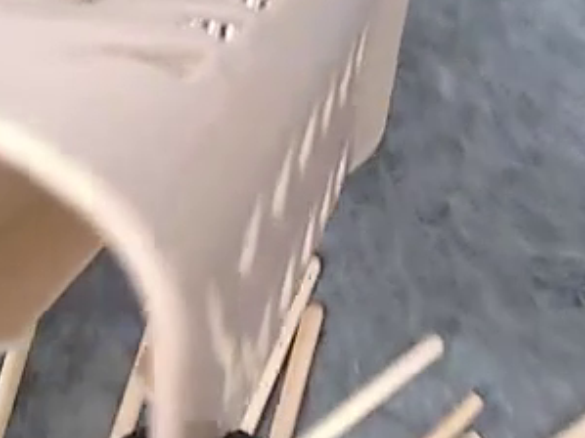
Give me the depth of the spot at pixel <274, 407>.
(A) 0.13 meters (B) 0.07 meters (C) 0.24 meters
(C)

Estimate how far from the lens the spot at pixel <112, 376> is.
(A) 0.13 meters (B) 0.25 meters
(B)

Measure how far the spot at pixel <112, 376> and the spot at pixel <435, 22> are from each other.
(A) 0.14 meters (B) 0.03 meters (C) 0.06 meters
(A)

